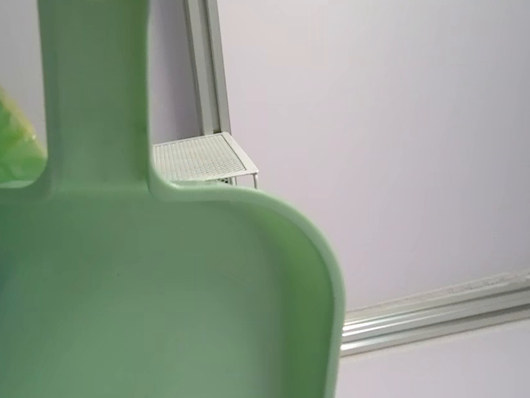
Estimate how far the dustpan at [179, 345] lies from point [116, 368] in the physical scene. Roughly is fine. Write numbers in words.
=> Twenty-four millimetres.
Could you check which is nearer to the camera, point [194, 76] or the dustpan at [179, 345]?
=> The dustpan at [179, 345].
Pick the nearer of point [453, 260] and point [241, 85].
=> Point [241, 85].
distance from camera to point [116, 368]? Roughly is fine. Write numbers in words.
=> One hundred forty-nine millimetres.
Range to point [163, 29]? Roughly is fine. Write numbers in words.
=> Four hundred thirty-eight millimetres.
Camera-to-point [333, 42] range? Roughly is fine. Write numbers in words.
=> Five hundred eleven millimetres.
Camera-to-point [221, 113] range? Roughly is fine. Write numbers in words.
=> Four hundred fifty-nine millimetres.
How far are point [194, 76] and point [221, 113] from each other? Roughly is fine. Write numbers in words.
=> Forty-six millimetres.
